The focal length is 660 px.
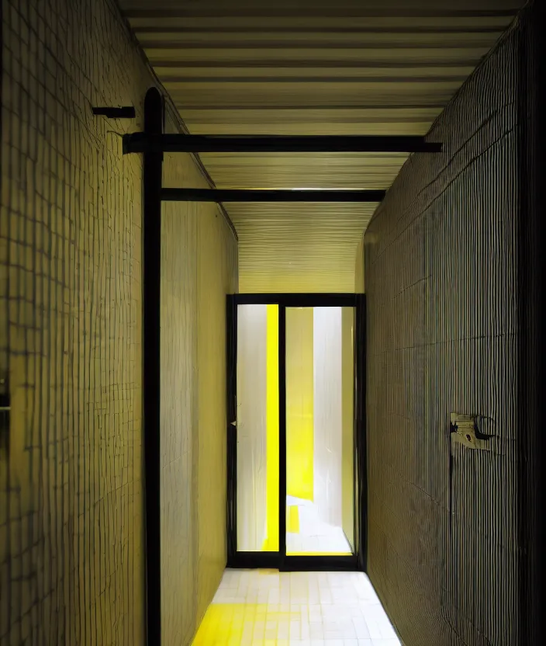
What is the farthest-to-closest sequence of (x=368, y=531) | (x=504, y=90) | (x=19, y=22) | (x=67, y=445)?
(x=368, y=531), (x=504, y=90), (x=67, y=445), (x=19, y=22)

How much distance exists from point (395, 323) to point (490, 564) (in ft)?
6.39

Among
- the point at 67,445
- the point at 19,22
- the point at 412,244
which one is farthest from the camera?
the point at 412,244

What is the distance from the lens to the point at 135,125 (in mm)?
2393

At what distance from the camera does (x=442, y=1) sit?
2096 millimetres

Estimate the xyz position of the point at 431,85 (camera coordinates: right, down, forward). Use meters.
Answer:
(0.65, -0.97, 2.72)

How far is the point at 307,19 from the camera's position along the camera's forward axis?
221 cm

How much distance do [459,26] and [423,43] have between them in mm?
160

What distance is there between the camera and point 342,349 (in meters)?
5.53

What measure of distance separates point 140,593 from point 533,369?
5.34 feet

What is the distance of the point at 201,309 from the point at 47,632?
2.72m

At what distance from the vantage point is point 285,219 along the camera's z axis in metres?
5.16

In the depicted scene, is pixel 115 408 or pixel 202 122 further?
pixel 202 122

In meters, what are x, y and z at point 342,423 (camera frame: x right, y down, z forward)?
(0.58, 0.84, 5.51)

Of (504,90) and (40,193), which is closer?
(40,193)

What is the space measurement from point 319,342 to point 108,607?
3.66 metres

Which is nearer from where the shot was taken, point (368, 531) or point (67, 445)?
point (67, 445)

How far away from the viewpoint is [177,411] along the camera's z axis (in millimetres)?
3223

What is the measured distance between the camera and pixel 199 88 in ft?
9.12

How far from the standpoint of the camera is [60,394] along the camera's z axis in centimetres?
156

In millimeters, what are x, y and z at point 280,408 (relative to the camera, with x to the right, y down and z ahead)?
(61, 700, 5445)

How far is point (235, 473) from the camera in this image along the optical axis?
544 centimetres

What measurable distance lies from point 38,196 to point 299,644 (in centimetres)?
312
